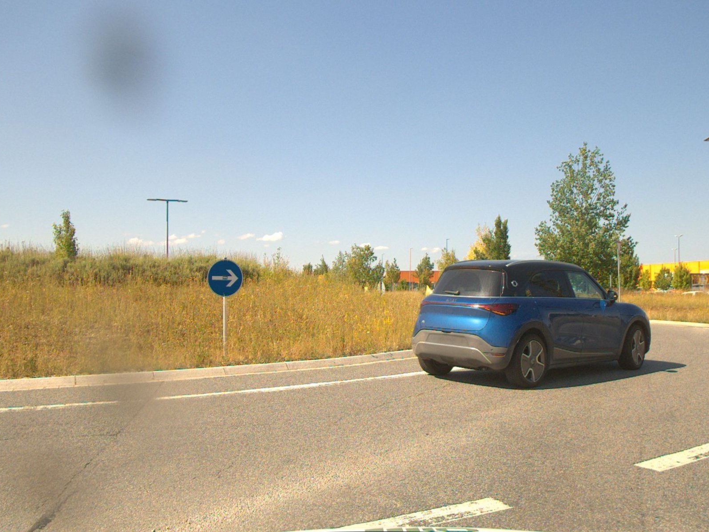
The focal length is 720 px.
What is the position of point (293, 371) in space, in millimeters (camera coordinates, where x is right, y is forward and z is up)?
(-925, 10831, -1509)

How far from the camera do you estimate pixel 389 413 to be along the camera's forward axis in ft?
24.8

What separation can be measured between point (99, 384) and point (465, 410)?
4968 millimetres

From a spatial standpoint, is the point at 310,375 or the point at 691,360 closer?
the point at 310,375

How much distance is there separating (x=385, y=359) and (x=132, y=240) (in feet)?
51.1

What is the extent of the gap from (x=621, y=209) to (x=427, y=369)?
44758 millimetres

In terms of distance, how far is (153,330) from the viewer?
1339 centimetres

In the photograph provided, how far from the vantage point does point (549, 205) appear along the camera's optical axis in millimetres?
52865

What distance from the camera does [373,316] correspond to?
53.2 ft

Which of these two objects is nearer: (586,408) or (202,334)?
(586,408)

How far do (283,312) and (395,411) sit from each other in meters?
7.50

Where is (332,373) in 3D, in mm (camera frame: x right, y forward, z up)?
(-327, 10546, -1501)

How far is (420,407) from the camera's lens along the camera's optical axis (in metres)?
8.01

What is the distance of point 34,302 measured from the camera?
13.0 meters

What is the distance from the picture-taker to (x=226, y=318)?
14.4 metres

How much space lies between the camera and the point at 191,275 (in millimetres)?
18373

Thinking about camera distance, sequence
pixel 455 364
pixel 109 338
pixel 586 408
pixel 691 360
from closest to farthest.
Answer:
1. pixel 586 408
2. pixel 455 364
3. pixel 691 360
4. pixel 109 338

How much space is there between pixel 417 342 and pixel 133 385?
372 cm

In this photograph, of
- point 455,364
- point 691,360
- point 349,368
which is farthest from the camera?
point 691,360

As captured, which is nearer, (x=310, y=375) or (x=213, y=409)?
(x=213, y=409)

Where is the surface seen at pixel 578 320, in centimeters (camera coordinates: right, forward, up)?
(311, 981, -73)

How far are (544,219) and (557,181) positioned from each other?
10.7 feet

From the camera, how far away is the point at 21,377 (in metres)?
9.83
